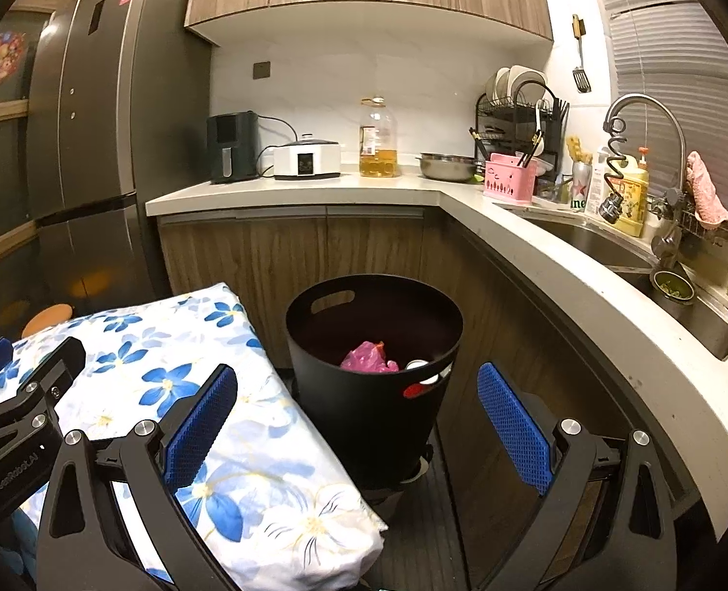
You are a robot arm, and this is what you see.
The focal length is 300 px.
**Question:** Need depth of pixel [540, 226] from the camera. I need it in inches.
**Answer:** 28.3 inches

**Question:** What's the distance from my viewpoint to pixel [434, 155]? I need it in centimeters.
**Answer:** 110.0 centimeters

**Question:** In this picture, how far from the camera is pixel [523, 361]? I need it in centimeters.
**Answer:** 43.0 centimeters

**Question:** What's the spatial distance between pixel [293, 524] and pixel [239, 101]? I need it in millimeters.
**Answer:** 1541 millimeters

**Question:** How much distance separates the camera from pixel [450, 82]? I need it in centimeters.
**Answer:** 111.0 centimeters

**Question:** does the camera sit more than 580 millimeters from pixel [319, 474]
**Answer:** nope

